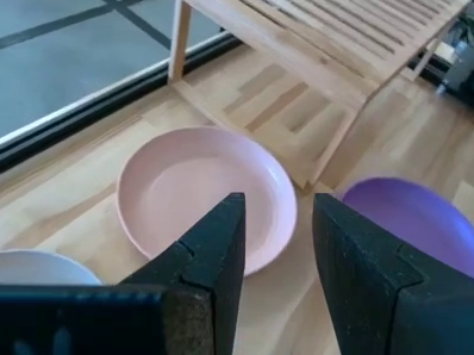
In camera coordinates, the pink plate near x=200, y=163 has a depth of 480 mm.
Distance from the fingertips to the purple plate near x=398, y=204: 434 mm.
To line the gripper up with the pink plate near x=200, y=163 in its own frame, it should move 72 mm left and 131 mm down.
